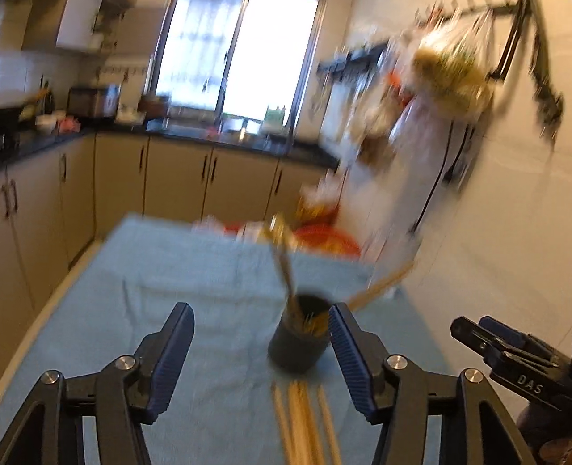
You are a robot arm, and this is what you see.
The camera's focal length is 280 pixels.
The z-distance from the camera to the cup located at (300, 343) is 32cm.
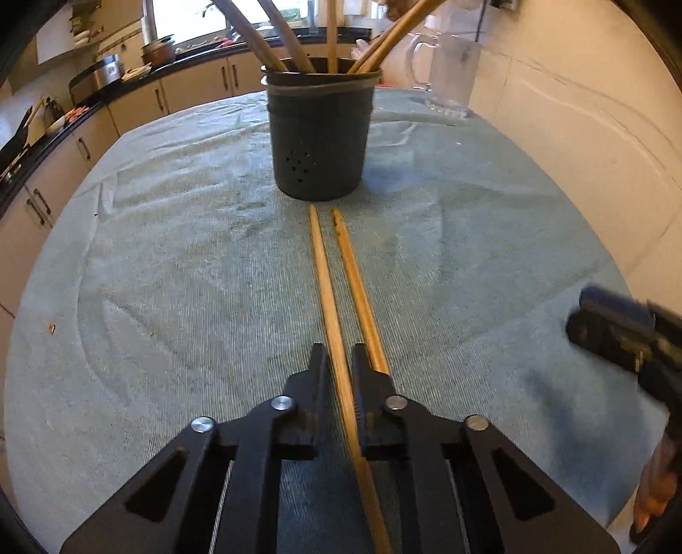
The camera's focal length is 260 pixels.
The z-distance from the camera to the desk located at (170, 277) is 15cm.
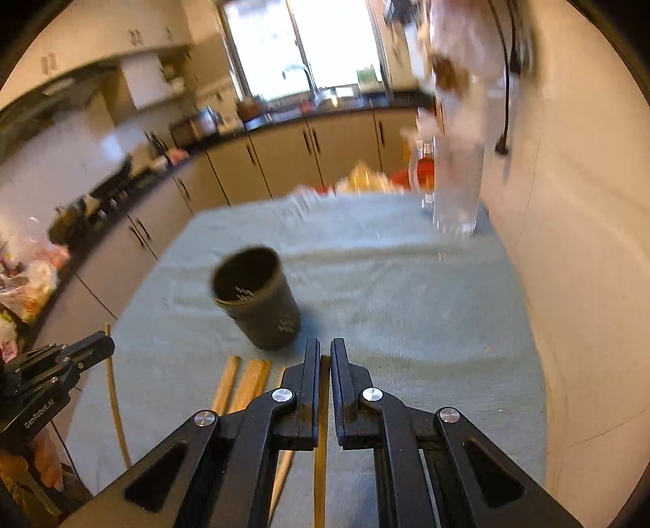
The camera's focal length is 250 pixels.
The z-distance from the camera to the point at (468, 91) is 52cm.
